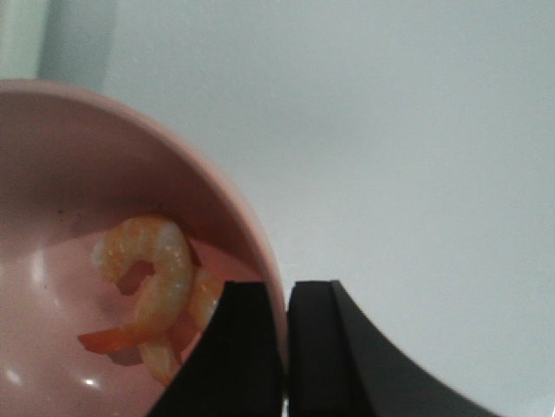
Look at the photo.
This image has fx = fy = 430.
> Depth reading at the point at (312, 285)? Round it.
roughly 11 cm
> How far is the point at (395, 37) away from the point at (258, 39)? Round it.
roughly 8 cm
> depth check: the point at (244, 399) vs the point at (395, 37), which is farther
the point at (395, 37)
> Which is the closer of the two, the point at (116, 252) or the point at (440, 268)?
the point at (116, 252)
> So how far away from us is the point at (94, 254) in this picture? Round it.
roughly 16 cm
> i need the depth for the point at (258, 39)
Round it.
roughly 25 cm
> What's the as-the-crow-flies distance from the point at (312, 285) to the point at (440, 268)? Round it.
roughly 18 cm
